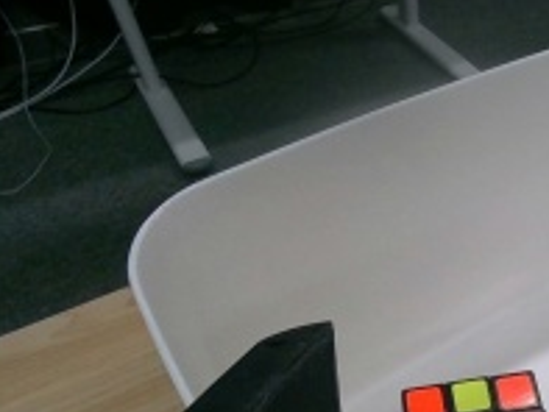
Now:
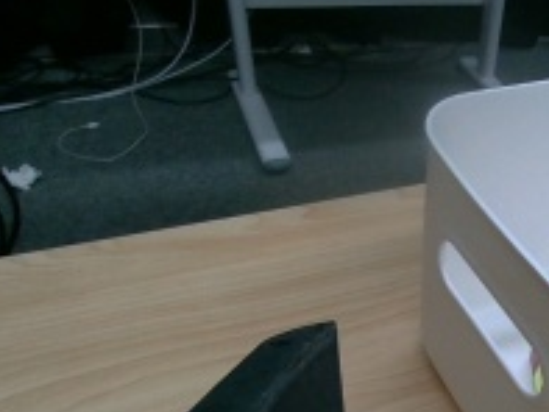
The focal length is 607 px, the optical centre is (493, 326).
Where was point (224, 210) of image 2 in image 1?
hidden
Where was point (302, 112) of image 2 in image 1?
[217, 100]
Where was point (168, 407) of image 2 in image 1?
out of view
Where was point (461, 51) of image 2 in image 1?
[379, 0]
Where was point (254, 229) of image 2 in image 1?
[64, 334]
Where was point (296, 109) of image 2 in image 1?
[211, 98]
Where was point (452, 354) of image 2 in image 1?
out of view
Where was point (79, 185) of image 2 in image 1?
out of view
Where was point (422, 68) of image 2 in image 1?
[341, 26]
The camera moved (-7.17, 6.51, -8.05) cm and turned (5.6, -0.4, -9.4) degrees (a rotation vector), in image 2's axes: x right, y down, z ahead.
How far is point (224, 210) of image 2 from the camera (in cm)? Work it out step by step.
In image 1: hidden, so can't triangulate
Depth by eye ≈ 137.2 cm
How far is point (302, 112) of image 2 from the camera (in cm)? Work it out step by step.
In image 1: (217, 100)
Lens distortion: small
Corrected for the turn = (217, 100) rotated by (-5.6, 0.4, 9.4) degrees = (266, 126)
Parallax in x = 266 - 302 = -36 px
Pixels from centre = 266 - 493 = -227 px
Depth = (focal length × move right - pixels from centre × move ahead) / parallax = (607 × (-7.17) - (-227) × (-8.05)) / (-36) = (-4352.19 - 1827.35) / (-36) = -6179.54 / (-36) = 171.7 cm
